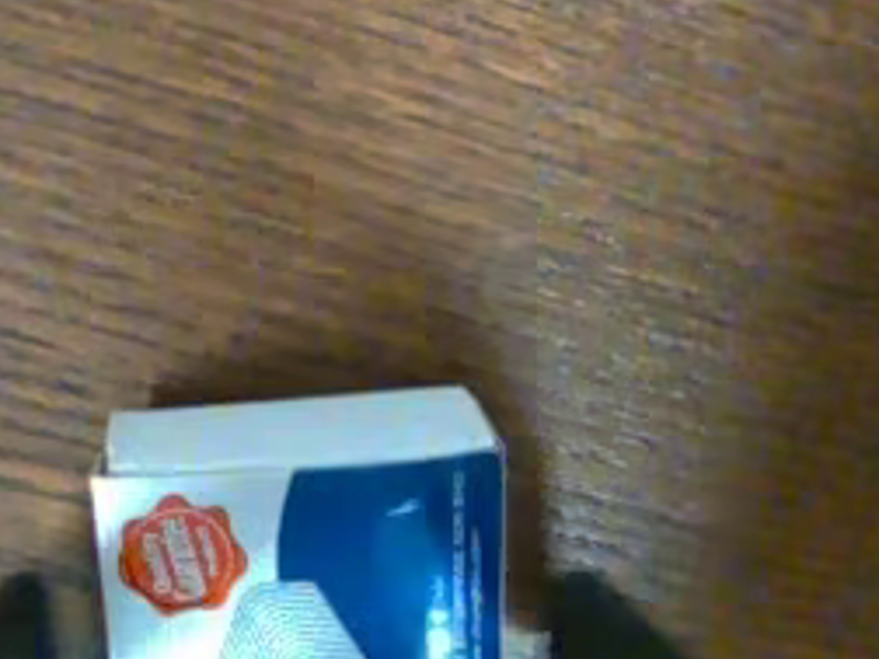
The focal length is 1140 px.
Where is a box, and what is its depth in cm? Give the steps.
Location: (301, 521)
Endpoints: (106, 620), (504, 620)
Size in pixels = 504 − 106 = 398 px
Physical size ≈ 3.0 cm
Depth = focal length × physical size / size in pixels = 1140 × 3.0 / 398 = 8.6 cm
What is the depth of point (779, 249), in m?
0.10
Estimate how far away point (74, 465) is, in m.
0.10
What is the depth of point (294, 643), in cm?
8.5
